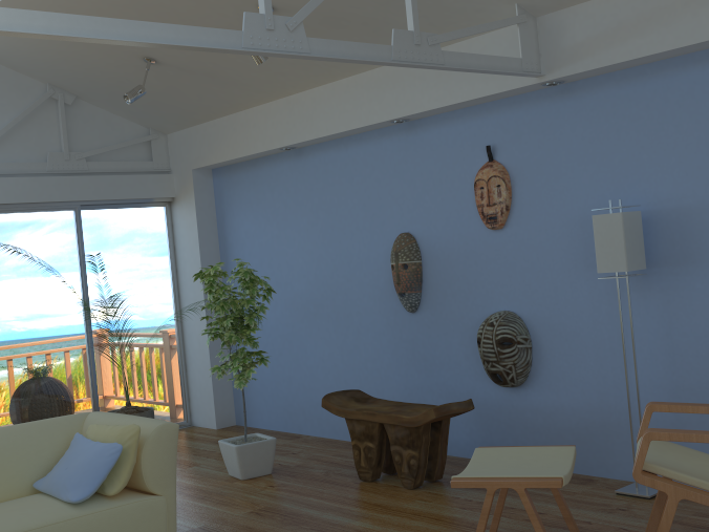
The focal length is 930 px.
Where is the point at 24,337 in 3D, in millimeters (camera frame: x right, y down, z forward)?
(-2560, 554, 7124)

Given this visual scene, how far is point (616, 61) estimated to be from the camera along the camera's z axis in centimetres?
474

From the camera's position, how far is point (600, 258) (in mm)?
4850

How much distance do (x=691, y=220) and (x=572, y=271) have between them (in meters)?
0.77

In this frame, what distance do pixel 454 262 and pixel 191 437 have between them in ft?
9.60

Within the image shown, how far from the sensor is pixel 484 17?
517 centimetres

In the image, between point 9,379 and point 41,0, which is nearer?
point 41,0

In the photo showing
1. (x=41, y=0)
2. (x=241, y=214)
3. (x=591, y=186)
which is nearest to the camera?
(x=591, y=186)

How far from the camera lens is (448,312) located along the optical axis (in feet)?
19.7

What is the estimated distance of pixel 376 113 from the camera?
6066 millimetres

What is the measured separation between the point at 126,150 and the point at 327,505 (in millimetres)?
3955

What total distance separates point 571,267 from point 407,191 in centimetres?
135

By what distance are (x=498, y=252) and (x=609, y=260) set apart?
0.96 meters

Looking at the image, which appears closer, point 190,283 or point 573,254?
point 573,254

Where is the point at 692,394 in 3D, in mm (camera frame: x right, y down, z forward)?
(1716, 649, 4807)

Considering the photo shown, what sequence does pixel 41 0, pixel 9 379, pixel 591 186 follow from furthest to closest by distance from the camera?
pixel 9 379 > pixel 41 0 > pixel 591 186

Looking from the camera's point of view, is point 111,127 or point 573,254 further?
point 111,127

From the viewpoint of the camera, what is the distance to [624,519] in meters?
4.45

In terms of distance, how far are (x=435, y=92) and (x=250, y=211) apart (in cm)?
238

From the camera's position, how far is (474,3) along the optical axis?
505cm

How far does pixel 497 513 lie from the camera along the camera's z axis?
4313 mm

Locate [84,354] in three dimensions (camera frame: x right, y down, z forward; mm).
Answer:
(-2185, 713, 7446)

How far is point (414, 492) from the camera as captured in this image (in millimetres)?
5260
